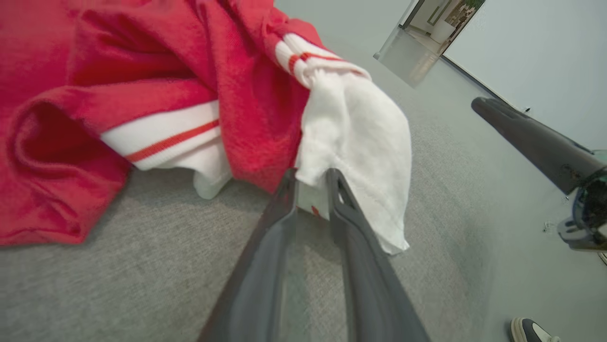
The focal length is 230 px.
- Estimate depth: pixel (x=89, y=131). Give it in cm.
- 8 centimeters
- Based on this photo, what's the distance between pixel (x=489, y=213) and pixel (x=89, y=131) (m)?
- 0.38 meters
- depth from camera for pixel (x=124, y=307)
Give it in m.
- 0.08 meters
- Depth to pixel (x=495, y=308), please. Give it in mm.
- 191 millimeters
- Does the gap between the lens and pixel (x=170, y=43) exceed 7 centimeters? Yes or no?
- yes
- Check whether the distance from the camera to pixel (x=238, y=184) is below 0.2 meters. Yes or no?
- yes
